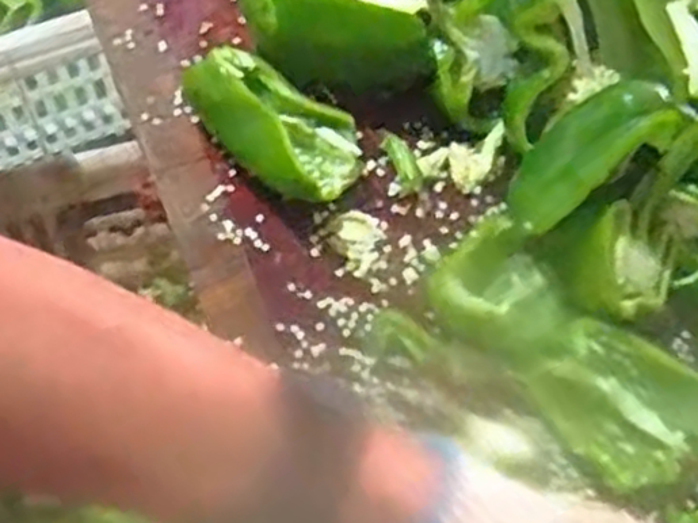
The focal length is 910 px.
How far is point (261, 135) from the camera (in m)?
0.454
